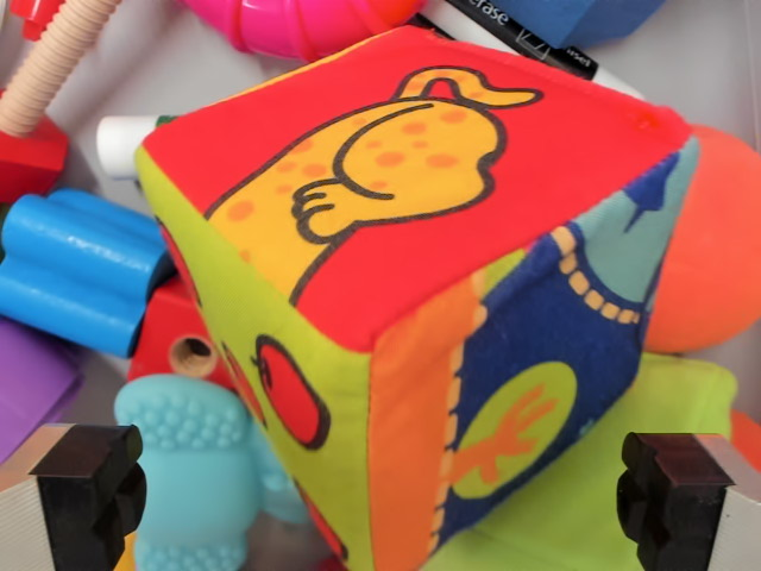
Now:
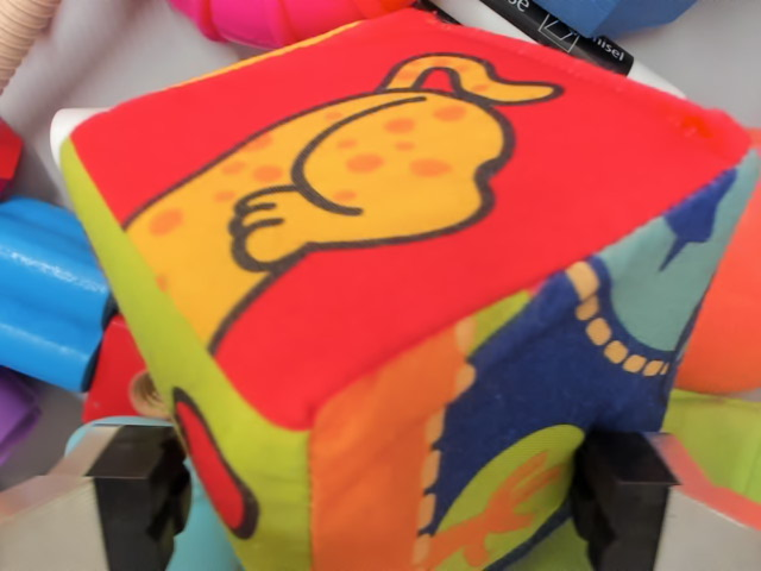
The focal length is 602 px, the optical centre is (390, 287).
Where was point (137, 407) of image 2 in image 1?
[175, 368]
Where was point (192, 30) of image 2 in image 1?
[220, 42]
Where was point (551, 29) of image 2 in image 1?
[526, 39]
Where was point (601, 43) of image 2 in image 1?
[570, 52]
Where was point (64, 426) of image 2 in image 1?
[105, 389]
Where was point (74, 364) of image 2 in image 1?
[122, 333]
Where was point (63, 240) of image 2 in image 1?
[110, 225]
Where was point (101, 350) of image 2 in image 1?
[144, 320]
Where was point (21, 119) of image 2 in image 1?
[67, 119]
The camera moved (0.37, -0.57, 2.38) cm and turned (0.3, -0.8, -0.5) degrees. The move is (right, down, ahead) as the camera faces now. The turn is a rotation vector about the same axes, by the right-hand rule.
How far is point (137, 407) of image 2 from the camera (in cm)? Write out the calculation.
In image 1: (175, 368)
Lens distortion: small
Without the rotation = (175, 368) rotated by (-0.3, 0.8, 0.5) degrees = (184, 369)
Disparity in x = 184 - 137 = 47 px
Pixels from centre = 184 - 390 = -206 px
Depth = (focal length * move right - pixels from centre * move ahead) / disparity = (602 * 0.37 - (-206) * 2.38) / 47 = (222.74 - (-490.28)) / 47 = 713.02 / 47 = 15.2 cm
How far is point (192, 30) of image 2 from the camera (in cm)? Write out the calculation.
In image 1: (220, 42)
Lens distortion: small
Without the rotation = (220, 42) rotated by (-0.3, 0.8, 0.5) degrees = (232, 45)
Disparity in x = 232 - 192 = 40 px
Pixels from centre = 232 - 390 = -158 px
Depth = (focal length * move right - pixels from centre * move ahead) / disparity = (602 * 0.37 - (-158) * 2.38) / 40 = (222.74 - (-376.04)) / 40 = 598.78 / 40 = 15.0 cm
